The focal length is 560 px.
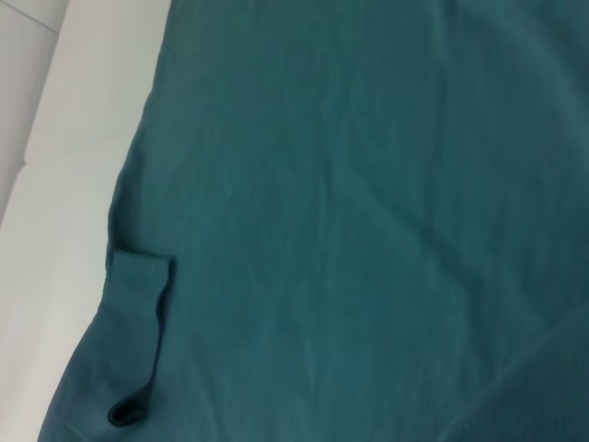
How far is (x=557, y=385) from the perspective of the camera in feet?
0.813

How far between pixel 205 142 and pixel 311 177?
0.146m

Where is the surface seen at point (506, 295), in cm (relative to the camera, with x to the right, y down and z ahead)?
(10.3, 3.6, 28.1)

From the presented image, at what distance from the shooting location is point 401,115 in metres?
0.363

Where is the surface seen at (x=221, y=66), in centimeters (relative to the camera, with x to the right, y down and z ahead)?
(-7.4, -14.7, 52.7)

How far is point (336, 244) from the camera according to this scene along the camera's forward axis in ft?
1.202

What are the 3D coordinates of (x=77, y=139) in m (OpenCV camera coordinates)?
(-0.280, -0.105, 0.708)

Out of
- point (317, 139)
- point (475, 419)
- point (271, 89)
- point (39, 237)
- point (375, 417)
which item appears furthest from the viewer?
point (39, 237)

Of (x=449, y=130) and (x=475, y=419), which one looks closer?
(x=475, y=419)

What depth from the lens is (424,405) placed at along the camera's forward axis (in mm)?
292

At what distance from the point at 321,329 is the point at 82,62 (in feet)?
1.971

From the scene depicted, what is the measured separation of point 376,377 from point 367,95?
0.626ft

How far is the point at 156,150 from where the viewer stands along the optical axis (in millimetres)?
556

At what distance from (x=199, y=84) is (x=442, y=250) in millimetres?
328

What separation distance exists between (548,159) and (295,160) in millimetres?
184

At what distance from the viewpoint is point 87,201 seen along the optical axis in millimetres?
638

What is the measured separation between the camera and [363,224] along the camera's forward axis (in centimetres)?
35.5

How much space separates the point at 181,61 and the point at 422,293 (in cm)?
38.7

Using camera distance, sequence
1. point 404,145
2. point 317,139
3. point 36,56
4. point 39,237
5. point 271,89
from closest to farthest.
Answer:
1. point 404,145
2. point 317,139
3. point 271,89
4. point 39,237
5. point 36,56

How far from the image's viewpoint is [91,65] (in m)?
0.748

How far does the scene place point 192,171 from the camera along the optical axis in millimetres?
505

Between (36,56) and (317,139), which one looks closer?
(317,139)

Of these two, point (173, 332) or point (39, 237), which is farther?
point (39, 237)
